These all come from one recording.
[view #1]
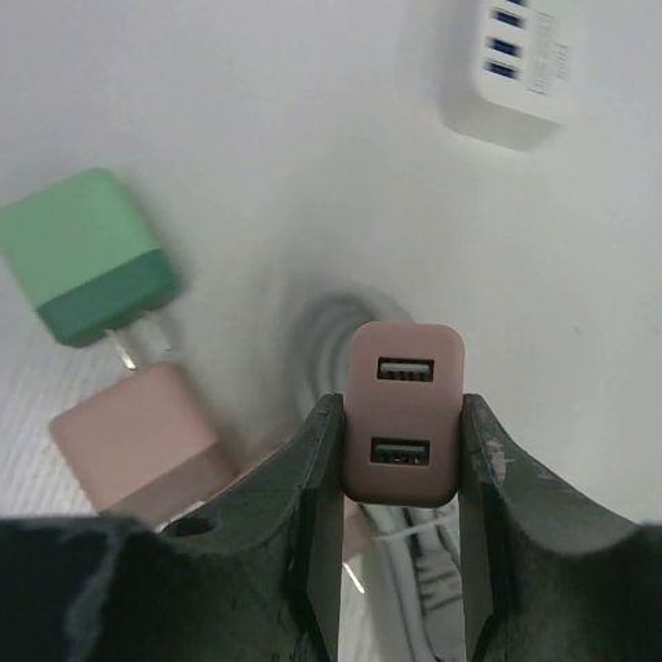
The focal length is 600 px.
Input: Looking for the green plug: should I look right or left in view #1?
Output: Left
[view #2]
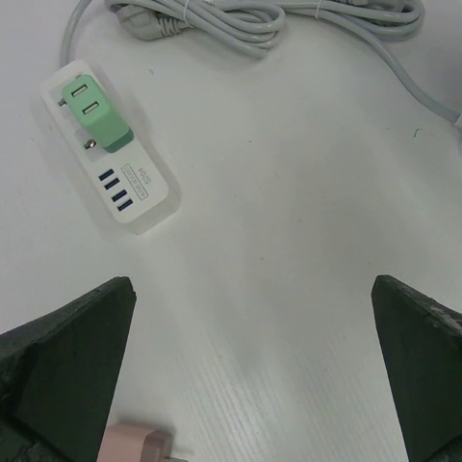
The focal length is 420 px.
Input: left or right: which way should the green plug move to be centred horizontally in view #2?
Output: Right
